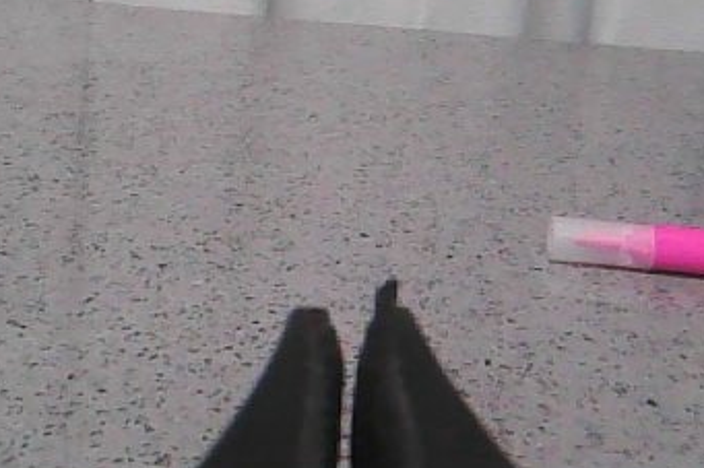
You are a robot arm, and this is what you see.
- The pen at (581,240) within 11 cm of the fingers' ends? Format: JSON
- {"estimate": false}
